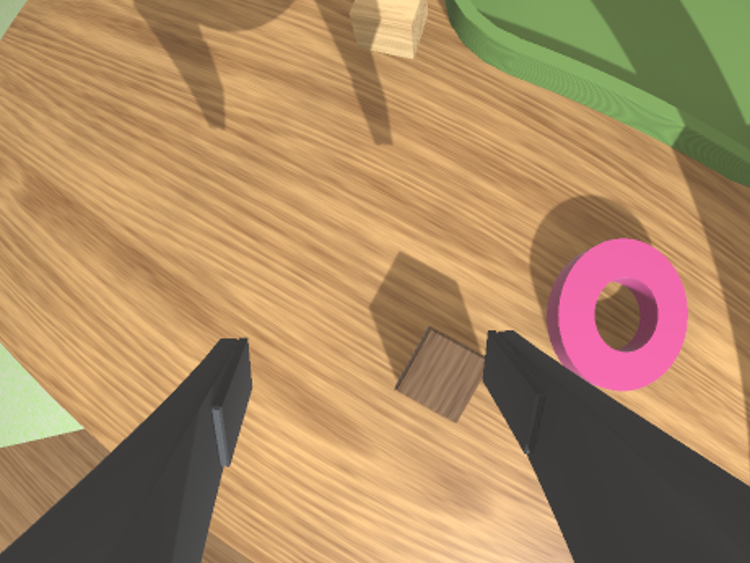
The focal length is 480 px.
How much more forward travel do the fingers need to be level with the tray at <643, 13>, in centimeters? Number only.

11.8

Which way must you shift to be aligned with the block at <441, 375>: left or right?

right

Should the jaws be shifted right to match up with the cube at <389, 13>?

yes

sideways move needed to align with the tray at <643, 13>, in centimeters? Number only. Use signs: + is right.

+16.8

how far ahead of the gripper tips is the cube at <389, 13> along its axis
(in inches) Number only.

4.3

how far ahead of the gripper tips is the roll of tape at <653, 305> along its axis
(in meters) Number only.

0.049

